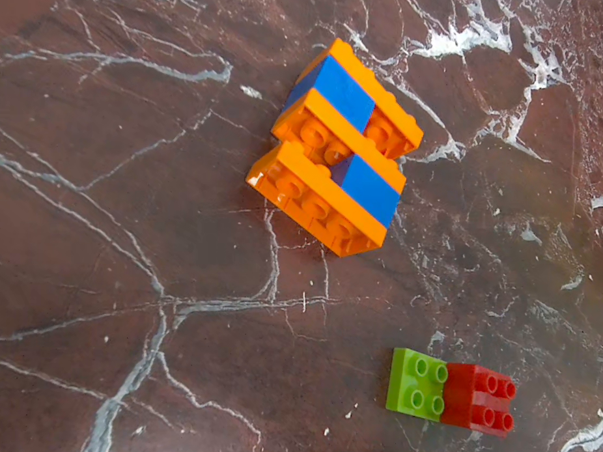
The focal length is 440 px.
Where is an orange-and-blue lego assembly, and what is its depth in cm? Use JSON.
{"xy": [335, 180], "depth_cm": 20.2}
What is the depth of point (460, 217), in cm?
28.2
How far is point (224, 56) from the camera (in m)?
0.207
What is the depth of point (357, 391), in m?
0.228
